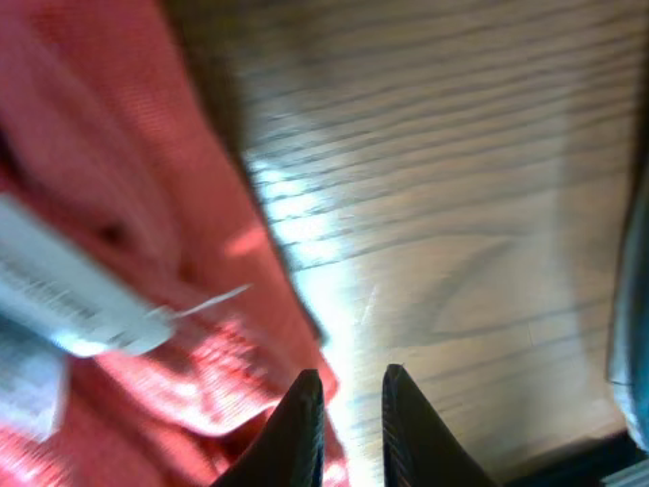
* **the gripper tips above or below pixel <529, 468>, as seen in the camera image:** Above
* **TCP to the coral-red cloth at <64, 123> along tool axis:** 1.0 inches
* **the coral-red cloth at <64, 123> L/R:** Left
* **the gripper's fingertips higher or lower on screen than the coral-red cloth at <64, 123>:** Lower
